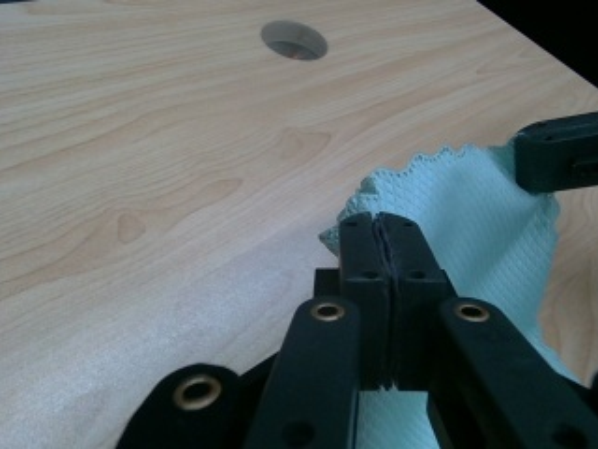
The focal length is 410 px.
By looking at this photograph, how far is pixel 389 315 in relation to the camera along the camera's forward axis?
0.080 metres

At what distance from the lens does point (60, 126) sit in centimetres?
21.2

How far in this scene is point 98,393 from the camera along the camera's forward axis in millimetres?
147

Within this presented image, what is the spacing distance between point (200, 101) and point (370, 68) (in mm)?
134

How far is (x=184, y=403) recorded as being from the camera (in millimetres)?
58

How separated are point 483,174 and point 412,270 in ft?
0.272

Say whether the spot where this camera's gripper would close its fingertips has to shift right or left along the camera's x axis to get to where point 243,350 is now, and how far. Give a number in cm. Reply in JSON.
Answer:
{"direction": "left", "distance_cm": 4.1}

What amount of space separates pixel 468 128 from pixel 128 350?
25.3 cm

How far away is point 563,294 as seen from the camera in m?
0.210

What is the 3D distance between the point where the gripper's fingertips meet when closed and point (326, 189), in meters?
0.113

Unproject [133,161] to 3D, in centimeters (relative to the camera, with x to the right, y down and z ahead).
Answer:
(-8.1, -3.1, 20.8)

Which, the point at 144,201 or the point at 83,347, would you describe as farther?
the point at 144,201

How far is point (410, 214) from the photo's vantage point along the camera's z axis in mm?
117

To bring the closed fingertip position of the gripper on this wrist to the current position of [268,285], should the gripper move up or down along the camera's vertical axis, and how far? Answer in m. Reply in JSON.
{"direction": "down", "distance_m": 0.019}

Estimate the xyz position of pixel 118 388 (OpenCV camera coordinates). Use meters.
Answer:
(-0.063, 0.058, 0.149)

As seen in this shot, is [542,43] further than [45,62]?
Yes

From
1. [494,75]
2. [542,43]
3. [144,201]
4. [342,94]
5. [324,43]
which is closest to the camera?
[144,201]

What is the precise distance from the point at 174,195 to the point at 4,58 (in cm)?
12.6

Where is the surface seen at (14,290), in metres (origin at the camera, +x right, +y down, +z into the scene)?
(-0.107, 0.025, 0.162)

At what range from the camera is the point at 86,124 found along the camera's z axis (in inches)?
8.50

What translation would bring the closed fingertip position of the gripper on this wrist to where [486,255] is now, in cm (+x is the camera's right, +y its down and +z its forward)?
(5.0, 0.4, 3.2)

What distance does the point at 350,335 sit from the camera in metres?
0.065

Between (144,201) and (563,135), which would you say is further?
(144,201)

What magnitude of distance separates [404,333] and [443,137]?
0.735 ft

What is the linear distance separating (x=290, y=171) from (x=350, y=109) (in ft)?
0.244

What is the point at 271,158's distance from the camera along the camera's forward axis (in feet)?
0.747

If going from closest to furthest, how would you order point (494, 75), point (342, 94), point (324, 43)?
1. point (342, 94)
2. point (324, 43)
3. point (494, 75)
